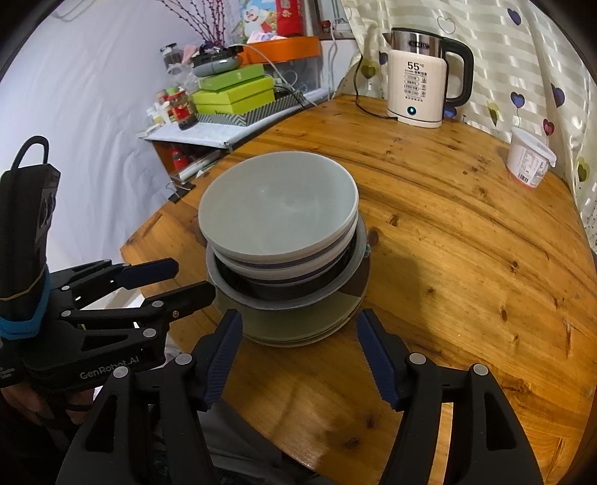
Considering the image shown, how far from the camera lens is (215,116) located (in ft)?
1.81

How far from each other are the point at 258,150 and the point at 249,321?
0.34 metres

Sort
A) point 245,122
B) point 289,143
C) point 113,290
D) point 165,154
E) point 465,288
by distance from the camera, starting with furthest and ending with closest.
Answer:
point 165,154, point 245,122, point 289,143, point 465,288, point 113,290

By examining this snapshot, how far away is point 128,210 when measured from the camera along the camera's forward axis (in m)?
0.92

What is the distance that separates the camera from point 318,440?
133 millimetres

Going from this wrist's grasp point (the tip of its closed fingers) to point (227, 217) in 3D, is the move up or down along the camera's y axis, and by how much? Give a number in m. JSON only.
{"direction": "up", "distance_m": 0.062}

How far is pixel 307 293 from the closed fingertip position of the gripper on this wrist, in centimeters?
2.0

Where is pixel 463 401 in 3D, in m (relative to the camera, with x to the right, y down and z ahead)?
(0.061, 0.054, 0.054)

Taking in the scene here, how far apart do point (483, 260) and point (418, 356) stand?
0.692 feet

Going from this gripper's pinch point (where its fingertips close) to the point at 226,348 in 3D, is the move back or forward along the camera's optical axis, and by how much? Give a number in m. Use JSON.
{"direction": "back", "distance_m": 0.038}

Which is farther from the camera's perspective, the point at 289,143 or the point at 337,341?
the point at 289,143

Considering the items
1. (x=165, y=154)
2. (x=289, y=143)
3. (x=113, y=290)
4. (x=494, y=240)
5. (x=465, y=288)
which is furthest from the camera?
(x=165, y=154)

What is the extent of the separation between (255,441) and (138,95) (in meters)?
1.26

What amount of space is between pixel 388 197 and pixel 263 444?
1.264 ft

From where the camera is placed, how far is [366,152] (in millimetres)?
350

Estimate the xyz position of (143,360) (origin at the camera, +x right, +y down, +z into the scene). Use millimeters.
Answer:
(-74, 51, 82)

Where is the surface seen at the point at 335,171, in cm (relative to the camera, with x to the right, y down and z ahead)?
(2.8, -6.1, 16.3)

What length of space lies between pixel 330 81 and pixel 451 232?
29.02 inches

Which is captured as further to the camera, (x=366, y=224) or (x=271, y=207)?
(x=366, y=224)

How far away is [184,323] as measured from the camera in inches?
8.33

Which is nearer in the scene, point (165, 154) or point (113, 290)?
point (113, 290)

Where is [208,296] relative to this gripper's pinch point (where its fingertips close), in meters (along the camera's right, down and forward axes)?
(-0.064, -0.006, 0.021)

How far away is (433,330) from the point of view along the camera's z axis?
171 millimetres

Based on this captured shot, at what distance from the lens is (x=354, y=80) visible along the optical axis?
0.49 m

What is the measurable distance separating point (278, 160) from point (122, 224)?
3.797 feet

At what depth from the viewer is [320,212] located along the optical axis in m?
0.15

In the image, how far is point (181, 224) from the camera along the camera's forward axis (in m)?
0.31
